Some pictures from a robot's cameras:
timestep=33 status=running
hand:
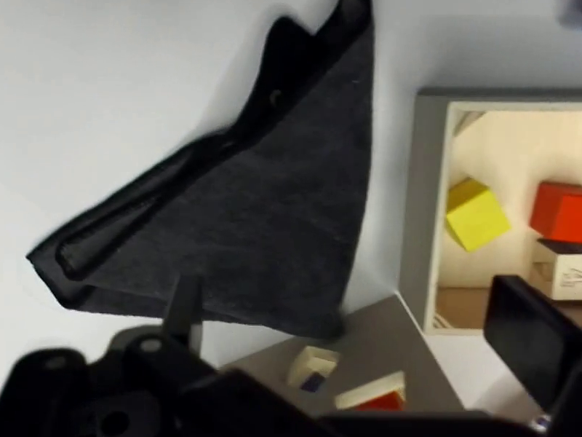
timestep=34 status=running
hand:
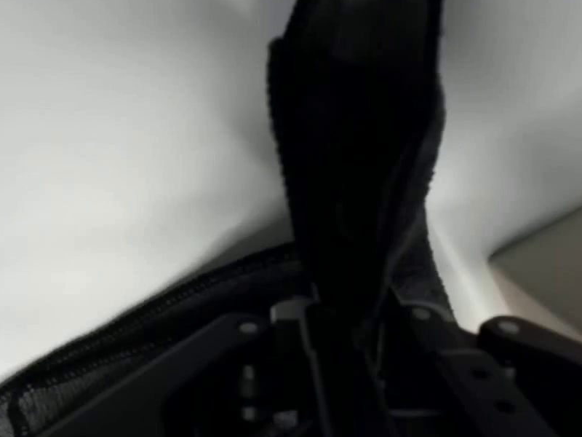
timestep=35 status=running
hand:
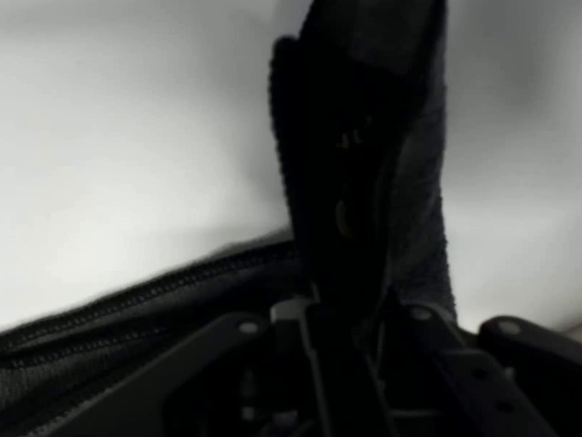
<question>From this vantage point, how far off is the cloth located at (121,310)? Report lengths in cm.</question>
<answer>It's about 18.9 centimeters away.</answer>
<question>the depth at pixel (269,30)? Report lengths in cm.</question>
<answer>17.6 centimeters, roughly.</answer>
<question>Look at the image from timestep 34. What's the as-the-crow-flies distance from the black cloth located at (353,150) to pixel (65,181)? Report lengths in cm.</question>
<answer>My estimate is 10.1 centimeters.</answer>
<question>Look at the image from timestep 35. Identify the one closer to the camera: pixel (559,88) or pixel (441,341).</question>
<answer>Pretty sure it's pixel (441,341).</answer>
